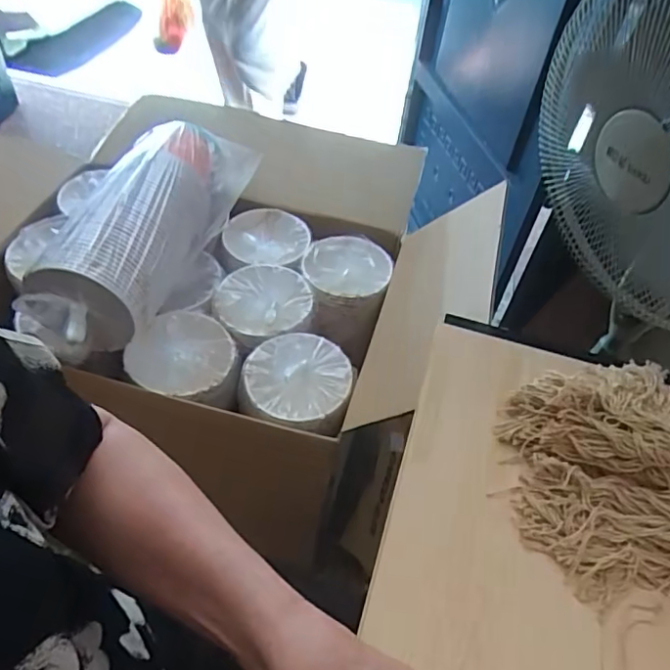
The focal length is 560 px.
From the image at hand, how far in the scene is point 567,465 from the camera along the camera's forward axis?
0.545m

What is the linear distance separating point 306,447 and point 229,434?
131 mm

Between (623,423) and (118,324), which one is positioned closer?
(623,423)

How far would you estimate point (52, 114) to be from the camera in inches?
86.76

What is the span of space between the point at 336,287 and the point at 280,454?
32.9 centimetres

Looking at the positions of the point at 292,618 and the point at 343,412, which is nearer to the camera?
the point at 292,618

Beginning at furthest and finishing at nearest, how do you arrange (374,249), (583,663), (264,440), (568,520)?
(374,249)
(264,440)
(568,520)
(583,663)

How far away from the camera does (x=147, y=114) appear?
51.18 inches

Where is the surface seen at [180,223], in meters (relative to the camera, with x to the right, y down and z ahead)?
(-0.266, -0.192, 0.967)

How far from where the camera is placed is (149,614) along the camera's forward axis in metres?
0.500

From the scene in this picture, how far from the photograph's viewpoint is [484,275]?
3.997 feet

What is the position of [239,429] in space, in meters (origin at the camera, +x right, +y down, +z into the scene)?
(-0.157, 0.155, 0.915)

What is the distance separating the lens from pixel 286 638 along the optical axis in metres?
0.268

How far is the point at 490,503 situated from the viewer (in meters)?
0.544

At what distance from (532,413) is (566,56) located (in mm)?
577

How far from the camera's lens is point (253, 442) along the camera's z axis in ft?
3.023

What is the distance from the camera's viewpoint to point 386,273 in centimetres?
106.5

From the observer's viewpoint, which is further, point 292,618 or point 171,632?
point 171,632

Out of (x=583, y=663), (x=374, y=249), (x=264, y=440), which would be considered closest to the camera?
(x=583, y=663)

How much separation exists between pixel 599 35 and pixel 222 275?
0.710 m

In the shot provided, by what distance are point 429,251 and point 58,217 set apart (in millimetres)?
735

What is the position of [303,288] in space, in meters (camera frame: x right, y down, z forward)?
(-0.055, -0.083, 0.990)

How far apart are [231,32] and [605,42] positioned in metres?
1.387
